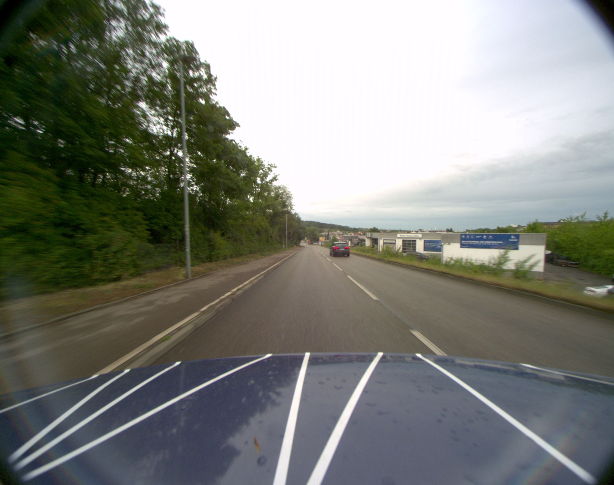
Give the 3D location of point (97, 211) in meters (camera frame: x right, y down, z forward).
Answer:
(-6.85, -1.10, 7.00)

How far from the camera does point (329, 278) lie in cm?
996

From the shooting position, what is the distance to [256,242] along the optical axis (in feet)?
85.2

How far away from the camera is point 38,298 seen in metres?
5.11

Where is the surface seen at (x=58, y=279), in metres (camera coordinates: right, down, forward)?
(-6.37, 0.89, 5.50)

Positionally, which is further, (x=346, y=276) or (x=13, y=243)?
(x=346, y=276)

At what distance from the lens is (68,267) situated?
5.79 m

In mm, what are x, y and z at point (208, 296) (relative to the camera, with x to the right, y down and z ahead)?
(-3026, 1542, 6513)

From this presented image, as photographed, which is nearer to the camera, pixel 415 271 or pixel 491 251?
pixel 415 271

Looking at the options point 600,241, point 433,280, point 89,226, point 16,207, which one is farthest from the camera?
point 600,241

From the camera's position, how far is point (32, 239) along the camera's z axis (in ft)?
16.6

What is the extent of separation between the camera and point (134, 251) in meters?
7.56

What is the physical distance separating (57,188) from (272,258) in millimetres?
15719

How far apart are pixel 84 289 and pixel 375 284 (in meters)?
9.21

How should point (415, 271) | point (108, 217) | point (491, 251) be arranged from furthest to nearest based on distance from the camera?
point (491, 251) > point (415, 271) > point (108, 217)

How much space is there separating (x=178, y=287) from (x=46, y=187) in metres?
4.11

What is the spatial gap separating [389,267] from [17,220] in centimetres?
1472

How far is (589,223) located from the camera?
39945mm

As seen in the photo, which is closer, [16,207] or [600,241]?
[16,207]

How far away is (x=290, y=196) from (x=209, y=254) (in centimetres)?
3772

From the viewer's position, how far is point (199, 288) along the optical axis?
7522 millimetres

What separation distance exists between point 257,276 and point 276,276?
1.07 m

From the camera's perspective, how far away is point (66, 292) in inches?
228
